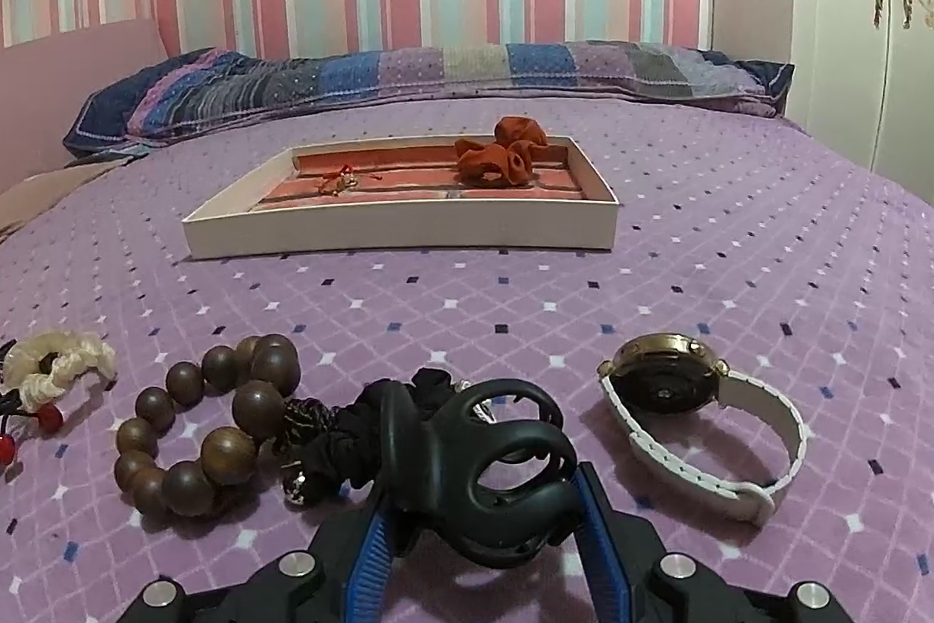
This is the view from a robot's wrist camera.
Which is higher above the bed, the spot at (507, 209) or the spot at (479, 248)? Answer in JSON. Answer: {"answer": "spot at (507, 209)"}
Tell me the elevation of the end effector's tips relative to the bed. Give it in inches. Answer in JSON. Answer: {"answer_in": 1.0}
